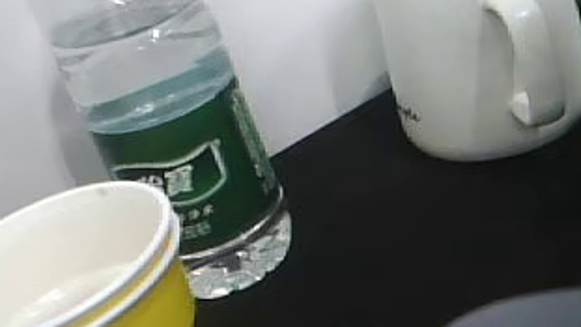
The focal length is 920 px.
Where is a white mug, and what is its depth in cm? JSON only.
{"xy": [486, 45], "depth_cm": 36.2}
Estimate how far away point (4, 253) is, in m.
0.265
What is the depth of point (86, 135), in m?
0.392
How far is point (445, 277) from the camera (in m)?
0.319
